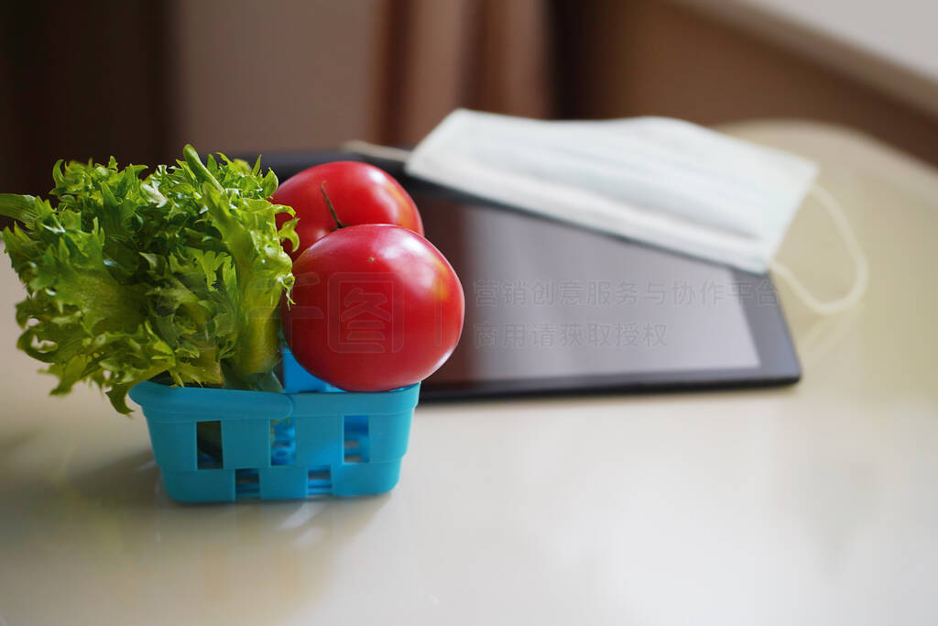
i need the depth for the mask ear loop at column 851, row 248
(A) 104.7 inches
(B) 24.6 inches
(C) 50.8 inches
(B) 24.6 inches
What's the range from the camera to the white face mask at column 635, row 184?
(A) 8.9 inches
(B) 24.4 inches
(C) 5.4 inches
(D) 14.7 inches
(B) 24.4 inches
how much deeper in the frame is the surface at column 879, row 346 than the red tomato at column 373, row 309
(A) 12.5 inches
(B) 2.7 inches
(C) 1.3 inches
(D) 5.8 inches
(D) 5.8 inches
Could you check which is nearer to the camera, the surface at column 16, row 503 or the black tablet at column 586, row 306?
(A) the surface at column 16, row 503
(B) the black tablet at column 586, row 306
(A) the surface at column 16, row 503
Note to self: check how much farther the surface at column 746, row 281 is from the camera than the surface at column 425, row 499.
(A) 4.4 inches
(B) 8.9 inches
(A) 4.4 inches
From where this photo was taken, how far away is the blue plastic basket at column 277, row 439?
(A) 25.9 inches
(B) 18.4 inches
(B) 18.4 inches
